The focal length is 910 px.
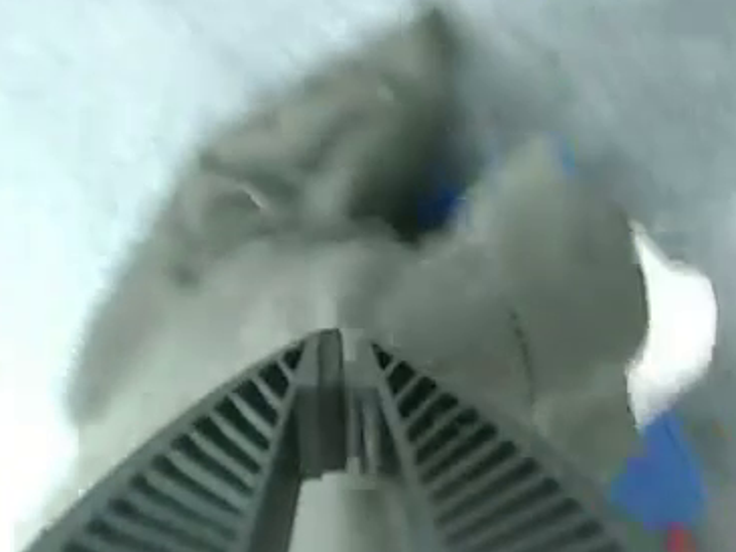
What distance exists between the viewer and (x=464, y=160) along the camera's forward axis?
0.299m

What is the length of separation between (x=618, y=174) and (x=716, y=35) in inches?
1.99

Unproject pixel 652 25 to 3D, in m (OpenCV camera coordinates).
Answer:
(0.088, -0.077, 0.273)

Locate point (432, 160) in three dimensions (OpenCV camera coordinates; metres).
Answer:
(0.022, -0.039, 0.302)

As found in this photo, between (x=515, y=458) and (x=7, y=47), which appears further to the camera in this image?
(x=7, y=47)

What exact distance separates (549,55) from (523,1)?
2.0 centimetres

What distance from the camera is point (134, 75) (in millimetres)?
354

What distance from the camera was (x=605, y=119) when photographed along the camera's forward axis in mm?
281

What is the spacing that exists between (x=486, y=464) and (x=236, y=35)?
0.864ft

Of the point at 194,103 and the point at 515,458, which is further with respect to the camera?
the point at 194,103

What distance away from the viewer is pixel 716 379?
27.1 centimetres

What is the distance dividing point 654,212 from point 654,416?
6.1cm

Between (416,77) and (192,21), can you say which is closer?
(416,77)

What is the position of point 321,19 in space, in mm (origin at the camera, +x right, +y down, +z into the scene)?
(-17, -92, 319)

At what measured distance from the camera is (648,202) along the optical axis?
0.907 ft

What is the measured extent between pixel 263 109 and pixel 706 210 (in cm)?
15.8

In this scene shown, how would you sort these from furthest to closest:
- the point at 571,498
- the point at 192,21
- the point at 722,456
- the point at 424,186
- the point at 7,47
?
the point at 7,47, the point at 192,21, the point at 424,186, the point at 722,456, the point at 571,498

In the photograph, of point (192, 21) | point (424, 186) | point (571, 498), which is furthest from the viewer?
point (192, 21)

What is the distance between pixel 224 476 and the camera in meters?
0.103

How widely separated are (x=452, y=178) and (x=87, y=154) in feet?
0.508

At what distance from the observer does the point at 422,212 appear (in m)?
0.304

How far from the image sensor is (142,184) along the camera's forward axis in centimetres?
35.4

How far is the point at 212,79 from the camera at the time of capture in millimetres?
339
